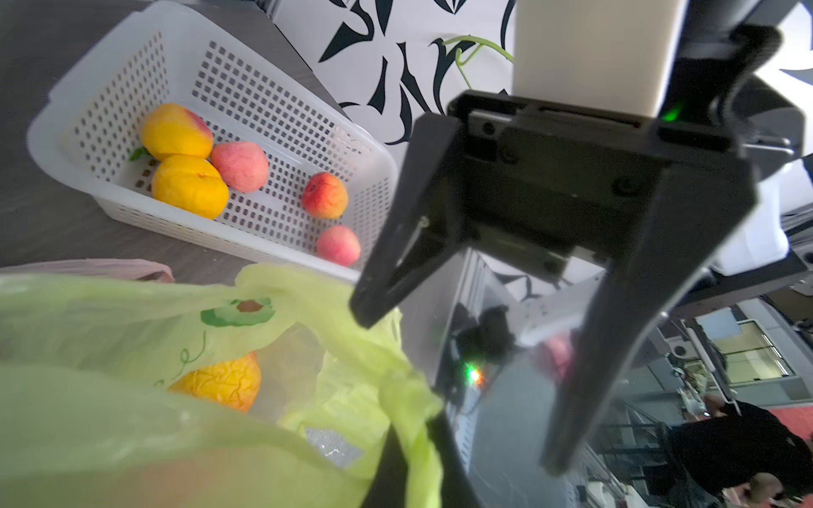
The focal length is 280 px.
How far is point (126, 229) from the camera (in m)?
0.294
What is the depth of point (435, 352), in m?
0.543
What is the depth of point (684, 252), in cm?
6.5
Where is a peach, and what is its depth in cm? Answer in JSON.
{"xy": [326, 193], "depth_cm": 42.9}
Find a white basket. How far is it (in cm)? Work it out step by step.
Location: (167, 57)
Opposite edges: (169, 235), (280, 70)
Size in the image = sqrt((280 - 169)^2 + (235 - 70)^2) = 199 px
Real size: about 24.9 cm
Distance from the camera = focal length * real size / size in the image = 280 * 24.9 / 199 = 35.0 cm
